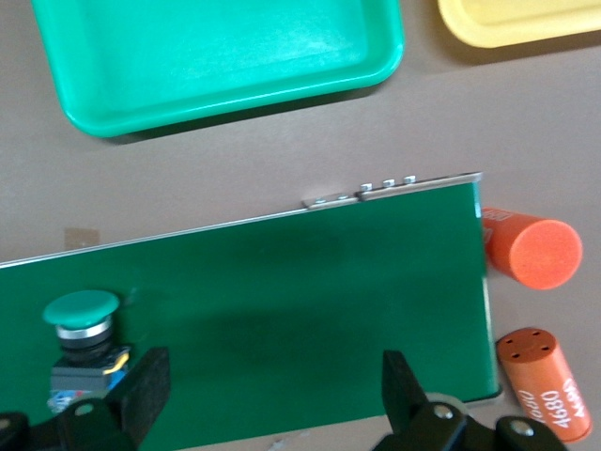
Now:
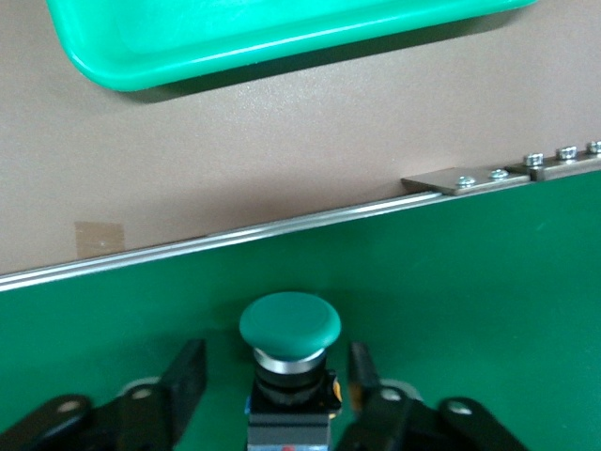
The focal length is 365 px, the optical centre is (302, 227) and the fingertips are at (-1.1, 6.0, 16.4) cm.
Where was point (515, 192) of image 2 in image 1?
[345, 208]
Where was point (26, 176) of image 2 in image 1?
[31, 193]
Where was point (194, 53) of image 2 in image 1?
[151, 112]
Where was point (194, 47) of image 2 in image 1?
[152, 108]
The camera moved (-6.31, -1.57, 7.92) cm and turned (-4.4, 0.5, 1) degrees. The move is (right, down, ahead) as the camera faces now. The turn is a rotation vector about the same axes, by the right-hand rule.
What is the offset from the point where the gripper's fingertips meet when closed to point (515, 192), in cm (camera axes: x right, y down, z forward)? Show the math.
Match in image 1: (345, 208)
Lens distortion: small
With the camera's turn undone = (345, 208) rotated by (4.4, -0.5, -1) degrees = (341, 179)
Disparity in x = 341 − 515 = -174 px
Pixels from centre = 341 − 302 = 39 px
Depth = (focal length × move right − pixels from centre × move ahead) ÷ disparity = (365 × (-6.31) − 39 × 7.92) ÷ (-174) = (-2303.15 − 308.88) ÷ (-174) = -2612.03 ÷ (-174) = 15.0 cm
Right of the camera = (x − centre x) × depth ÷ focal length = (515 − 302) × 15.0 ÷ 365 = 8.8 cm
Down from the camera = (y − centre y) × depth ÷ focal length = (192 − 227) × 15.0 ÷ 365 = -1.4 cm
From the fingertips = (right, down, depth) − fingertips = (8.8, -1.4, 15.0) − (-1.1, 6.0, 16.4) = (9.9, -7.4, -1.4) cm
Between the fingers? no
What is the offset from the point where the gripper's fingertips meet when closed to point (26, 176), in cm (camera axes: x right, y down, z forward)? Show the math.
Match in image 1: (31, 193)
Lens distortion: small
With the camera's turn undone = (31, 193) rotated by (4.4, -0.5, -1) degrees = (23, 169)
Disparity in y = 169 − 176 = -7 px, too small to triangulate
Depth by eye ≈ 21.2 cm
Right of the camera ≈ -16.3 cm
Down from the camera ≈ -3.0 cm
From the fingertips = (right, down, depth) − fingertips = (-16.3, -3.0, 21.2) − (-1.1, 6.0, 16.4) = (-15.2, -9.0, 4.8) cm
Between the fingers? no
